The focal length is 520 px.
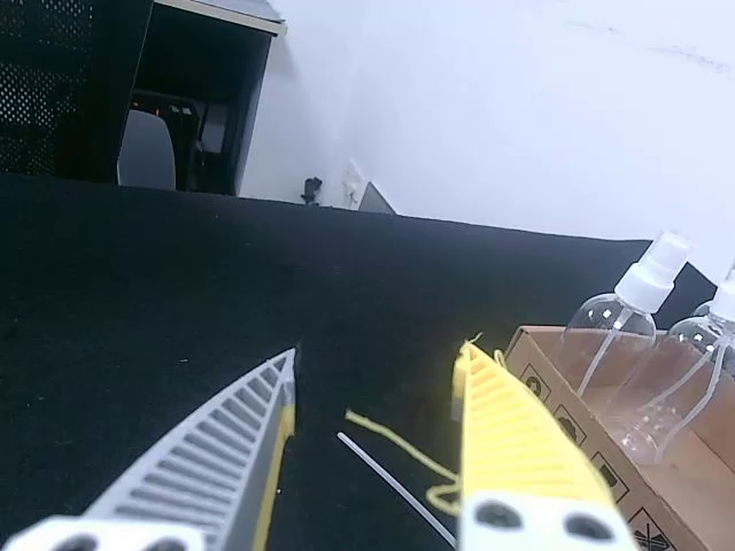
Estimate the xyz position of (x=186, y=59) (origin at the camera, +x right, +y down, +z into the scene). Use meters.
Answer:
(-0.574, -0.728, 1.801)

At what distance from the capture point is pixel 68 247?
13.89 inches

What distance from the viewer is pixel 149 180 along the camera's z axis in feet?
2.363

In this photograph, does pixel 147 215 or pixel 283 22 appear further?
pixel 283 22

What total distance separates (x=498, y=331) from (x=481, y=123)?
2.841 ft

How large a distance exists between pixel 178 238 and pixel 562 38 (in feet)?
2.886

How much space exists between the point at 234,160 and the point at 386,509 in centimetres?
194.1

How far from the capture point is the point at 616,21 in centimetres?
87.0

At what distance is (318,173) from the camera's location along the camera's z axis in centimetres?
209.9

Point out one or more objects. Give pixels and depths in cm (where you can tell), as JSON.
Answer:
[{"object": "thin tube", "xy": [396, 488], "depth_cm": 26.7}, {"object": "table", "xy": [173, 299], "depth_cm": 34.0}, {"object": "box", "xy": [563, 414]}]

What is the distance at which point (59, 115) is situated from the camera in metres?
0.435

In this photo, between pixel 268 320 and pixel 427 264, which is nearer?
pixel 268 320

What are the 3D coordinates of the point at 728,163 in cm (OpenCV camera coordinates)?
(49.5, -14.2, 68.9)

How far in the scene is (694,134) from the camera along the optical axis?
73.4 cm

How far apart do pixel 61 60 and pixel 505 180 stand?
2.879ft

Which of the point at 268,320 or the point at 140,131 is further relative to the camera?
the point at 140,131

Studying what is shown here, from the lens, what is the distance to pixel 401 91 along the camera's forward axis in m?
1.547

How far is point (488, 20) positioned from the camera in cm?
118.8
